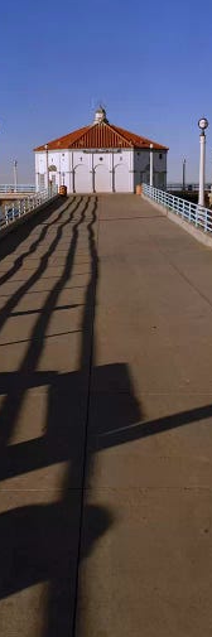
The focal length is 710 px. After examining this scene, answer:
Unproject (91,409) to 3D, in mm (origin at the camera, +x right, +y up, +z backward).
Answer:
(-127, -795, -6267)

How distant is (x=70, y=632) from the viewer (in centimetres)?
326

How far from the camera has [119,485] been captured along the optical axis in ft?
15.7

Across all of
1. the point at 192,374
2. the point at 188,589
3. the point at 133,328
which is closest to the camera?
the point at 188,589

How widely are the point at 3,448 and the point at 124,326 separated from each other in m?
4.64

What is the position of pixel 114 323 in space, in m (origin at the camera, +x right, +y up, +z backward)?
(0.12, -0.07, -10.05)

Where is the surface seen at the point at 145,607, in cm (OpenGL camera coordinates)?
(19, -139, -347)

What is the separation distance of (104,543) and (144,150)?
6830 centimetres

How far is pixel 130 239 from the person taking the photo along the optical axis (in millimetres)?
24170

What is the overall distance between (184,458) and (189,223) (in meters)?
22.4

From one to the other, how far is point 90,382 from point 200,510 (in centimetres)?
285

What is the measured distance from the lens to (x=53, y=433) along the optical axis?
18.9 ft

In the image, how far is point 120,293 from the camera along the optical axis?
12.9 m

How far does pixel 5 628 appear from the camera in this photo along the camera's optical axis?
10.9ft

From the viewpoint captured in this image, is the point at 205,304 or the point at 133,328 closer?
the point at 133,328

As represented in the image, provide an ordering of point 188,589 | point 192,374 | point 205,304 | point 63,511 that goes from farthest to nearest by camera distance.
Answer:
point 205,304, point 192,374, point 63,511, point 188,589

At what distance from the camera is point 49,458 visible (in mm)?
5220

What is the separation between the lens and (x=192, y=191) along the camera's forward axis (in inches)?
2860

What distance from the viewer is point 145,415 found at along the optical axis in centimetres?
613

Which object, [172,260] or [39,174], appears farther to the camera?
[39,174]

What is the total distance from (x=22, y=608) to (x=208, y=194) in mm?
60820

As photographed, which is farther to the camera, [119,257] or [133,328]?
[119,257]

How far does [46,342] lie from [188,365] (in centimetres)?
197
